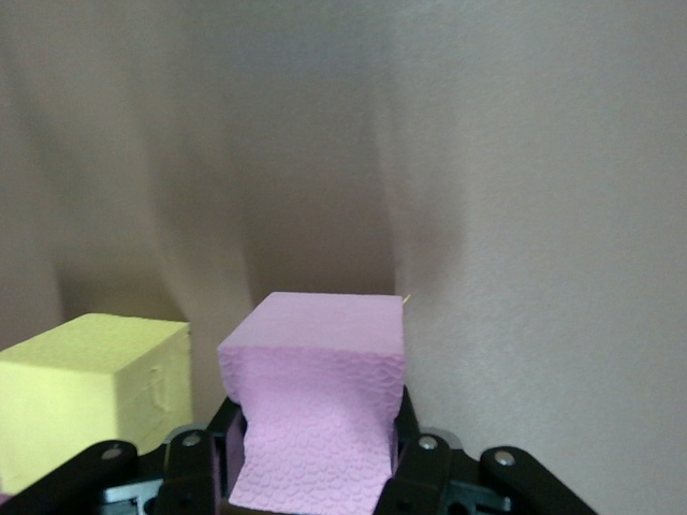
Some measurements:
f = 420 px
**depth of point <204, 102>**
19.3 centimeters

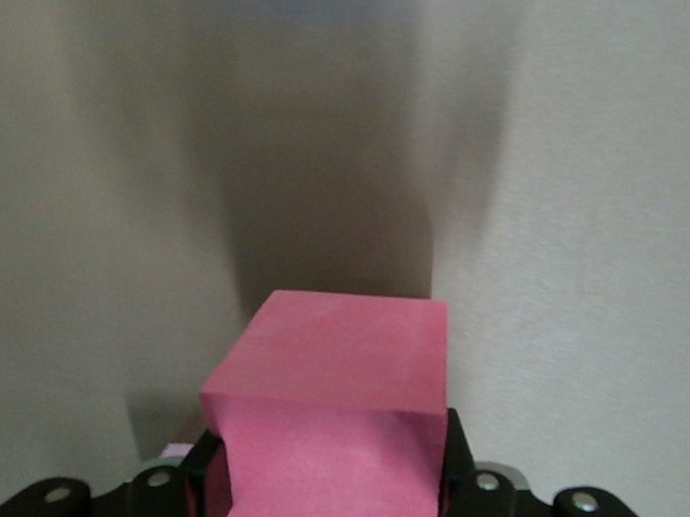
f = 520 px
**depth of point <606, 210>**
17.2 centimeters

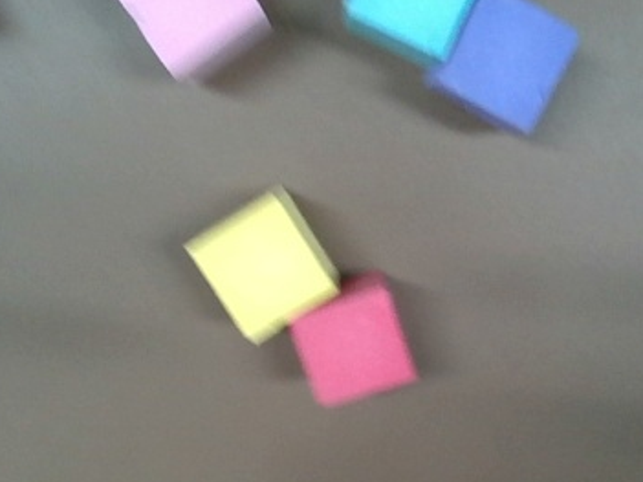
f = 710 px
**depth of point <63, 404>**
48.6 centimeters

